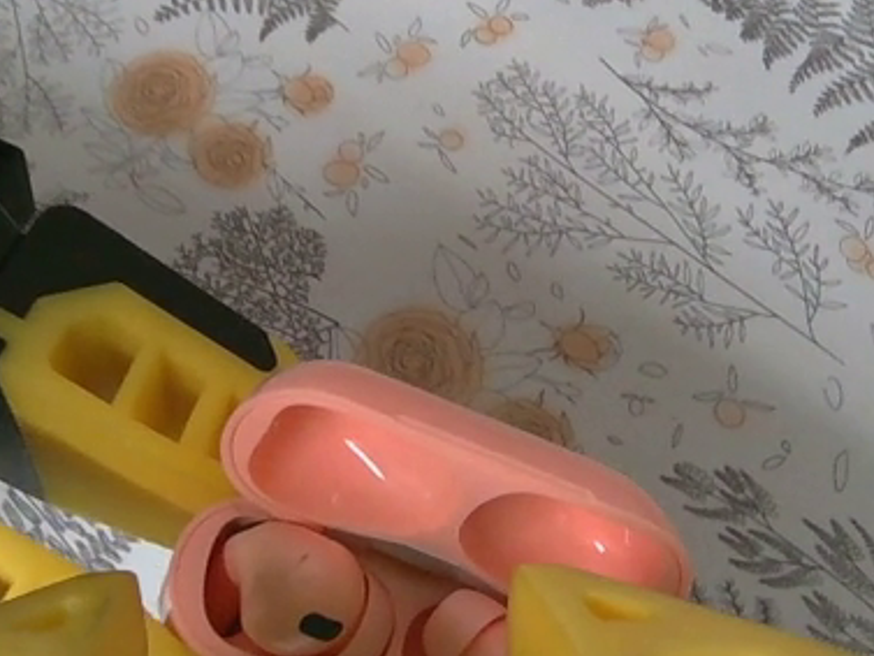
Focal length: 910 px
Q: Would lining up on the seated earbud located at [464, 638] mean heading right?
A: Yes.
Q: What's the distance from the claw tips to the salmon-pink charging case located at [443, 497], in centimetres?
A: The gap between the jaw tips and the salmon-pink charging case located at [443, 497] is about 2.3cm.
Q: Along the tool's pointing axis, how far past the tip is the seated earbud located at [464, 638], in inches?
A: Only counting the approach direction, the seated earbud located at [464, 638] is forward of the fingertip plane by 0.4in.
